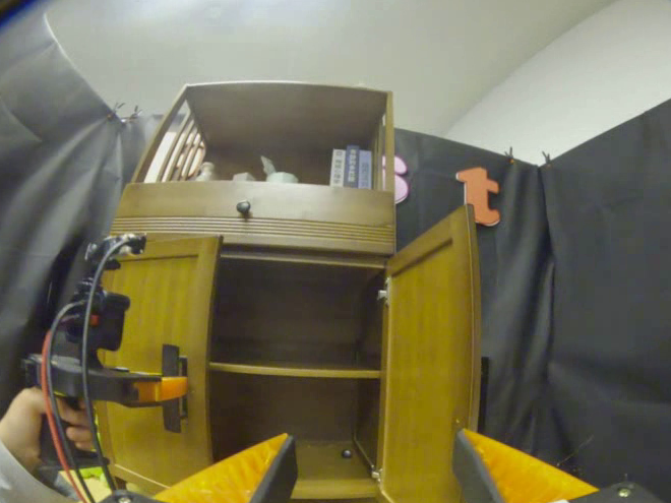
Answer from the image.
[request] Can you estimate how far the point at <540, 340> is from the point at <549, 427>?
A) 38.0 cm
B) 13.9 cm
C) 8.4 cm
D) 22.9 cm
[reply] A
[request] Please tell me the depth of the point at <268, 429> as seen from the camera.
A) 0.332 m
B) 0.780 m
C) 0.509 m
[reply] B
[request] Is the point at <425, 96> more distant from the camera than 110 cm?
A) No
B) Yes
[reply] B
